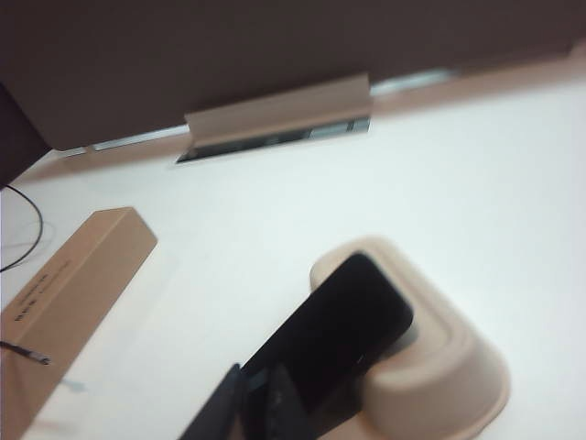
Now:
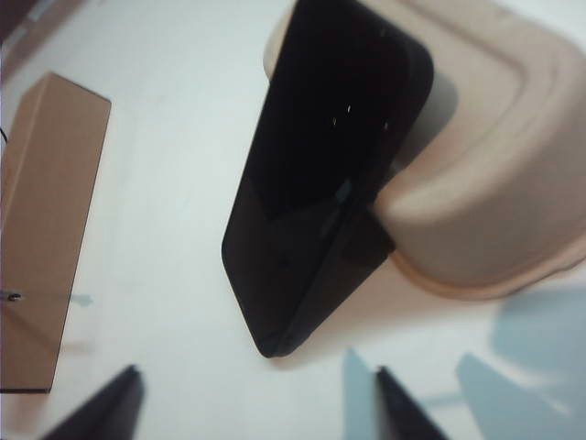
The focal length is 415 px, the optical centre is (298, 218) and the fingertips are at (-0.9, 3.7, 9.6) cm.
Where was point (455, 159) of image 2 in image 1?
[415, 361]
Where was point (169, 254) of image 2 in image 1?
[178, 370]
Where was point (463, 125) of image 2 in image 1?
[421, 346]
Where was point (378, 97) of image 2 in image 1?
[382, 319]
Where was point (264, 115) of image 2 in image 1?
[301, 309]
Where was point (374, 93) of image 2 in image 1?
[380, 316]
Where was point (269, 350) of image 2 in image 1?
out of view
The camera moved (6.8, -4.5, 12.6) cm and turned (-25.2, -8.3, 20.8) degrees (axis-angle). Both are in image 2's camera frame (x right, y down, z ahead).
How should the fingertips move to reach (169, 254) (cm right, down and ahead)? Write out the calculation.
Same point in image 1: (178, 370)
Lens distortion: small
Without the rotation = (178, 370) rotated by (25.2, 8.3, -20.8) degrees = (271, 202)
Shift in x = 271 - 169 = 102 px
Pixels from centre = 271 - 298 = -27 px
Depth = (focal length * move right - pixels from centre * move ahead) / shift = (415 * 6.8 - (-27) * 12.6) / 102 = (2822 - (-340.2)) / 102 = 3162.2 / 102 = 31.0 cm
Right of the camera = (x - centre x) * depth / focal length = (169 - 298) * 31.0 / 415 = -9.6 cm
Down from the camera = (y - centre y) * depth / focal length = (254 - 218) * 31.0 / 415 = 2.7 cm
Offset = (right, down, depth) - fingertips = (-9.6, 2.7, 31.0) - (-0.9, 3.7, 9.6) = (-8.7, -1.0, 21.4) cm
Would closing now pinch that exact spot? no
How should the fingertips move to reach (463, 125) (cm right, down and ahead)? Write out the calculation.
Same point in image 1: (421, 346)
Lens distortion: small
Without the rotation = (421, 346) rotated by (25.2, 8.3, -20.8) degrees = (493, 99)
Shift in x = 493 - 463 = 30 px
Pixels from centre = 493 - 298 = 195 px
Depth = (focal length * move right - pixels from centre * move ahead) / shift = (415 * 6.8 - 195 * 12.6) / 30 = (2822 - 2457) / 30 = 365 / 30 = 12.2 cm
Right of the camera = (x - centre x) * depth / focal length = (463 - 298) * 12.2 / 415 = 4.9 cm
Down from the camera = (y - centre y) * depth / focal length = (125 - 218) * 12.2 / 415 = -2.7 cm
Offset = (right, down, depth) - fingertips = (4.9, -2.7, 12.2) - (-0.9, 3.7, 9.6) = (5.8, -6.4, 2.6) cm
Would closing now pinch that exact spot? no
